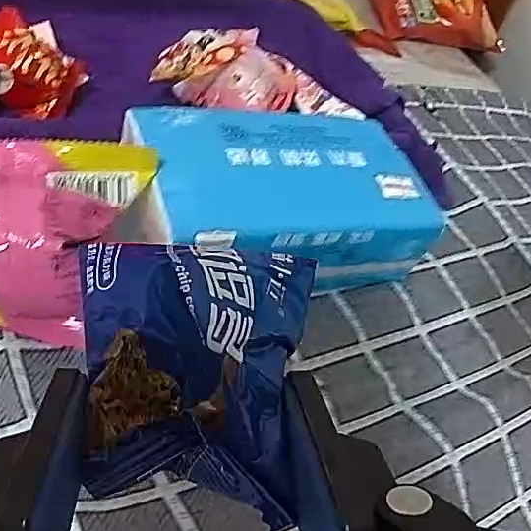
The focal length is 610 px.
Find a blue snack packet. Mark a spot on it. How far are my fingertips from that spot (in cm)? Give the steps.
Where the fingertips would meet: at (180, 389), depth ~ 13.1 cm
Blue snack packet: at (190, 332), depth ~ 11.3 cm
Forward = object depth - fingertip depth = 11.3 - 13.1 = -1.8 cm
Right of the fingertips ~ 0.2 cm
Down from the fingertips ~ -1.6 cm
Total distance = sqrt(forward**2 + right**2 + down**2) = sqrt((-1.8)**2 + 0.2**2 + (-1.6)**2) = 2.4 cm
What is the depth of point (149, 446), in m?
0.11
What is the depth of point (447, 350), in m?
0.31
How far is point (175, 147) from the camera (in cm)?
27.4
